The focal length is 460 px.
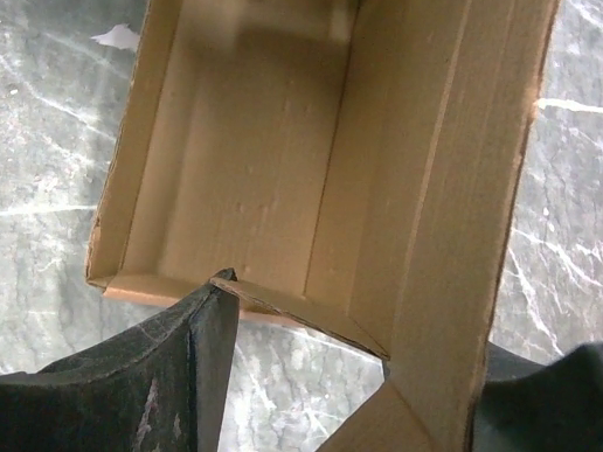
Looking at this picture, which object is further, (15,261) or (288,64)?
(288,64)

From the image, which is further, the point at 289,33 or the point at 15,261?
the point at 289,33

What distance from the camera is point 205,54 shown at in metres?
0.222

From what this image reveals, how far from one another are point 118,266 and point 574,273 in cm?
26.3

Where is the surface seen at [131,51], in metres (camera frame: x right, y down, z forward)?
(-0.081, -0.083, 0.222)

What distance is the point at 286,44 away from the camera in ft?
0.757

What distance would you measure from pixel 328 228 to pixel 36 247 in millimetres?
131

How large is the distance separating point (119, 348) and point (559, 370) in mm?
81

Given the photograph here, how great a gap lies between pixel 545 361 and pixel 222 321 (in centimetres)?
22.3

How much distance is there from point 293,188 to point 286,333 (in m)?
0.073

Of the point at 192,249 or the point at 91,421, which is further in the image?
the point at 192,249

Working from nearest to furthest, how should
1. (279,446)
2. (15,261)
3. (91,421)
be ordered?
(91,421) < (15,261) < (279,446)

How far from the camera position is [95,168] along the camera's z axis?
21.6cm

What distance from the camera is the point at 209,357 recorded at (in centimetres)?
12.3

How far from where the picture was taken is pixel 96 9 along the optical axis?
21.9 cm

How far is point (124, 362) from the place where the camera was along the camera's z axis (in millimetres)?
84

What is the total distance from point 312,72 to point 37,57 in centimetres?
12.7

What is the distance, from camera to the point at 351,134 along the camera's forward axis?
0.209 meters

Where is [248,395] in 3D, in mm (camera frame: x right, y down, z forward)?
(-26, 84, 228)

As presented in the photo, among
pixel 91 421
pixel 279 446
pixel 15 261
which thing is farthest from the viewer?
pixel 279 446

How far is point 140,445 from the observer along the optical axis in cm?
7.9

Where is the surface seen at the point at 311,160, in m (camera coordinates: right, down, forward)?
(0.005, -0.033, 0.233)

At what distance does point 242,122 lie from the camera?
0.226 metres
